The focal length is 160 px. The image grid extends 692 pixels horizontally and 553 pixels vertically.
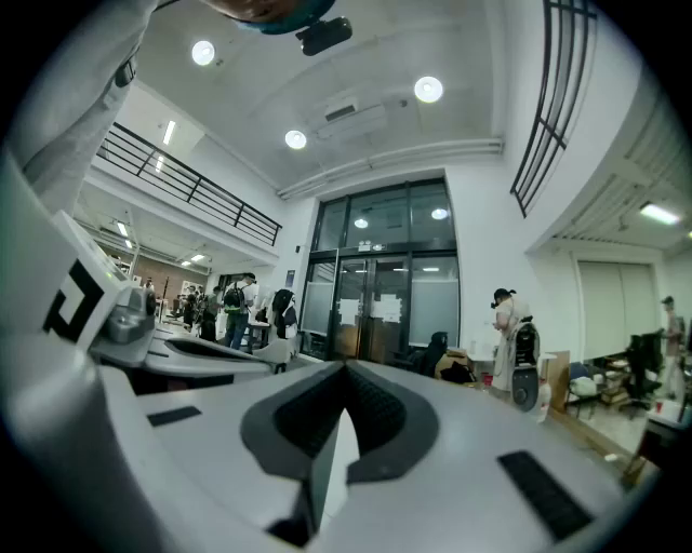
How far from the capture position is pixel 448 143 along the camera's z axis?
259.4 centimetres

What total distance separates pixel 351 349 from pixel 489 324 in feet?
8.257

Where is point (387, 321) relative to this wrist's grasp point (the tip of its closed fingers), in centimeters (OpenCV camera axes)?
(78.0, 74.7, 294.0)

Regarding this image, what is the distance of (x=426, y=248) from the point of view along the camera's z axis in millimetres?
2966

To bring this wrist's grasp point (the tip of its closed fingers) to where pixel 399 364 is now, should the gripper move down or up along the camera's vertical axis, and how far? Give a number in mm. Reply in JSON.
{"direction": "down", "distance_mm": 829}

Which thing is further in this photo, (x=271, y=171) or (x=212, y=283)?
(x=212, y=283)

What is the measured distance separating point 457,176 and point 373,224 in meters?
2.194

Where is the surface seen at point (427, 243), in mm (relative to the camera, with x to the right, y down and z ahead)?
(1572, -714, 2978)

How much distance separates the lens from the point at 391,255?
3325 mm

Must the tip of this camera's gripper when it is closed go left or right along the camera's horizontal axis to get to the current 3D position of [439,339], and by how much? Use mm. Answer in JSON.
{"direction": "right", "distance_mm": 1097}

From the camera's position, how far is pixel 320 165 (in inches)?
154.43

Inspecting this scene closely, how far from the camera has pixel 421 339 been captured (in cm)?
269.6

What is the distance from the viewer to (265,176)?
3900mm

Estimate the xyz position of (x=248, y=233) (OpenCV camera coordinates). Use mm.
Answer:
(-2408, -1120, 3536)

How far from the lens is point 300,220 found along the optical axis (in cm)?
431.6

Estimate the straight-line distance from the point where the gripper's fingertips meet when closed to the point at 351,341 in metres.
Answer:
3.365

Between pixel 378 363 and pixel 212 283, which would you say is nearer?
pixel 378 363

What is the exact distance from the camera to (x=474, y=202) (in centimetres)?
251.0

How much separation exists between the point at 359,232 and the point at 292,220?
6.739 feet

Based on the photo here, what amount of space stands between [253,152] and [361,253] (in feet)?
12.866

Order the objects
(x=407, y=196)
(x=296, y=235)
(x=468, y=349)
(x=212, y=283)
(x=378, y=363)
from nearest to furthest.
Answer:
1. (x=468, y=349)
2. (x=378, y=363)
3. (x=407, y=196)
4. (x=296, y=235)
5. (x=212, y=283)

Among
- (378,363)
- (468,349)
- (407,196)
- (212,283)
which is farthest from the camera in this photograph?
(212,283)

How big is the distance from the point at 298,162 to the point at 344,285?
3.595 m

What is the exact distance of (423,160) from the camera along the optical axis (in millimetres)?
3127

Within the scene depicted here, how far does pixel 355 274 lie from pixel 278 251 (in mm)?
2367

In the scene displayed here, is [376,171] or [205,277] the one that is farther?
[205,277]

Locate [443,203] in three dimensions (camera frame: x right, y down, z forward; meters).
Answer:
(2.121, -1.683, 3.101)
